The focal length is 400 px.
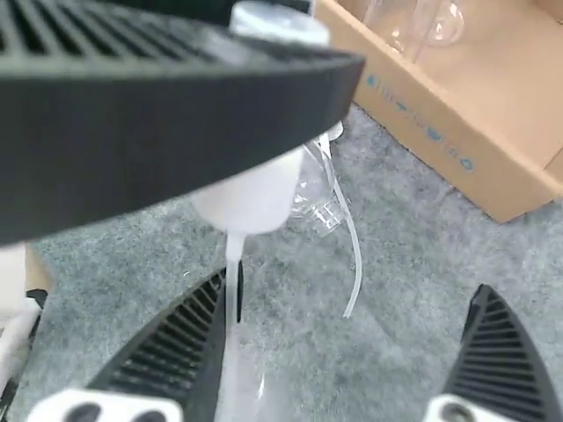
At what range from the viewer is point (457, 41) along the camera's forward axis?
0.925 feet

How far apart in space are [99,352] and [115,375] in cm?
14.0

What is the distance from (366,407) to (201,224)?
12.9 cm

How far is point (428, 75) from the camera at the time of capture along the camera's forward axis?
0.270 m

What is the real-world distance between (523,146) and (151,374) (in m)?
0.258

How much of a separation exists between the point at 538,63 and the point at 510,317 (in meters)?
0.241

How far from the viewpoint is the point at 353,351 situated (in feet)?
0.668

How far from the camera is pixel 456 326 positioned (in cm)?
21.0

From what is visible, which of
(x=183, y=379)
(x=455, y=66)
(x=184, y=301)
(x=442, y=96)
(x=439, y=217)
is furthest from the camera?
(x=455, y=66)

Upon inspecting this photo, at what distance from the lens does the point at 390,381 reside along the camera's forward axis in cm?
20.0

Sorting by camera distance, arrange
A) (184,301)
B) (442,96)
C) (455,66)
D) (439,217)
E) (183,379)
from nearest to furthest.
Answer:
(183,379) < (184,301) < (442,96) < (439,217) < (455,66)

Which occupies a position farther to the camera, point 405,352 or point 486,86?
point 486,86

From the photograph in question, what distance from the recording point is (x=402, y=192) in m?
0.236

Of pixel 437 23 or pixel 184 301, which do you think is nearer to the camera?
pixel 184 301

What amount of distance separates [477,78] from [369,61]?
10.6cm

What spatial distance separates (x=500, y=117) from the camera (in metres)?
0.261

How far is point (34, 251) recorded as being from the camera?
22.0cm

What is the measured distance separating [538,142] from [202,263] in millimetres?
224

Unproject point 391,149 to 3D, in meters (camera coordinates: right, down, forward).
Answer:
(0.062, -0.039, 0.246)

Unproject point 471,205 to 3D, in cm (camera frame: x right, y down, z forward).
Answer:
(10.7, -0.4, 23.5)

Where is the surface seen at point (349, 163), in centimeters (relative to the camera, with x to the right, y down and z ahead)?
(3.6, -3.0, 24.2)

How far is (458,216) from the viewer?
9.14 inches

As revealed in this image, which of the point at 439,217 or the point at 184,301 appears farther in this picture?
the point at 439,217
